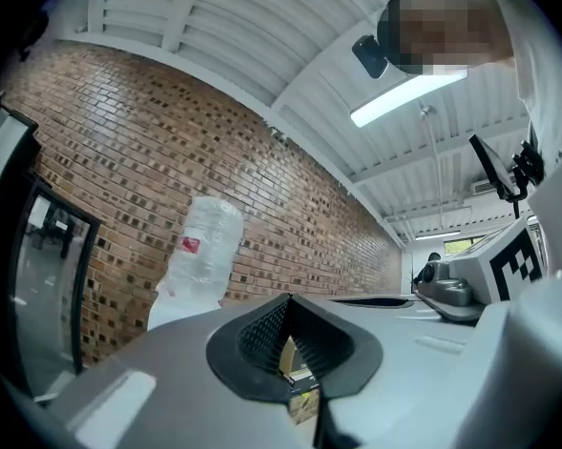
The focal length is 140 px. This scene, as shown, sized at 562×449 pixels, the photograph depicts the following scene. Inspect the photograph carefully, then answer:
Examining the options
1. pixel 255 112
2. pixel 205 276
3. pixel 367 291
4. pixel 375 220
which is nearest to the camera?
pixel 205 276

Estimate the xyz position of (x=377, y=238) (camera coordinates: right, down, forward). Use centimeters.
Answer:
(183.2, 26.8, 240.8)

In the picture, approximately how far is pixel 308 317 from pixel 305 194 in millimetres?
1383

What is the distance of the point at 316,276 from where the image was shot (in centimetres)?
129.3

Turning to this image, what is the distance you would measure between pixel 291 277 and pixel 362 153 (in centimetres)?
194.4

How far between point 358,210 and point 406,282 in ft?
10.887

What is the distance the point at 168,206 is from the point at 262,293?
82.9 centimetres

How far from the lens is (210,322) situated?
65mm

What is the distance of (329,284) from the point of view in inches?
54.61

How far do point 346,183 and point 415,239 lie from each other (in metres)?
3.159

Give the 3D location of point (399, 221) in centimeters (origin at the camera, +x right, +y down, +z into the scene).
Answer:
(257.6, -7.5, 258.7)

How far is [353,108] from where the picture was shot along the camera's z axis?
126.3 cm

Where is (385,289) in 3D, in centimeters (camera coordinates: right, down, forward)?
(219.7, 136.8, 243.8)

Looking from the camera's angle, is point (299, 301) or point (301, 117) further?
point (301, 117)

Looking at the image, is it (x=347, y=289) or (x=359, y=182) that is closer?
(x=347, y=289)

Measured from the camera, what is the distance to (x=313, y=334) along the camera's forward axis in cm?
7.5

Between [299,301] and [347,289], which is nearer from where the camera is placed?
[299,301]

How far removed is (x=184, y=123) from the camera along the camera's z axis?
81.2cm

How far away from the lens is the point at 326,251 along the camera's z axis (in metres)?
1.440

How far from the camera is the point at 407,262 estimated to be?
10.911 feet

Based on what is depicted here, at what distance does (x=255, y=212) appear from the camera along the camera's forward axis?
3.437 feet

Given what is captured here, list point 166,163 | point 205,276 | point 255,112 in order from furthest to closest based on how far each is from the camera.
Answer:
point 255,112 → point 166,163 → point 205,276

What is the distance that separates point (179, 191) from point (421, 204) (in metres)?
3.794
